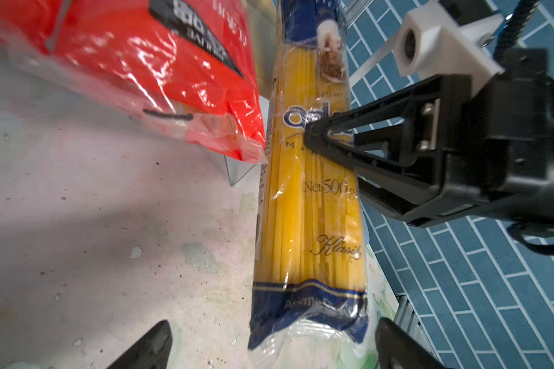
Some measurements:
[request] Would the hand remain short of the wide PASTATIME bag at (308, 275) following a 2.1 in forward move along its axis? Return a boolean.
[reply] false
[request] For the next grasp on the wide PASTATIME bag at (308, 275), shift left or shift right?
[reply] right
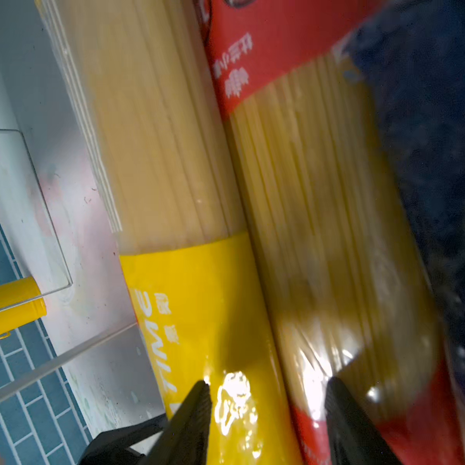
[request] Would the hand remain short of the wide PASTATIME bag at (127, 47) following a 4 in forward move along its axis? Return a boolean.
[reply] false
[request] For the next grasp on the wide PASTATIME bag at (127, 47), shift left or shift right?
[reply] left
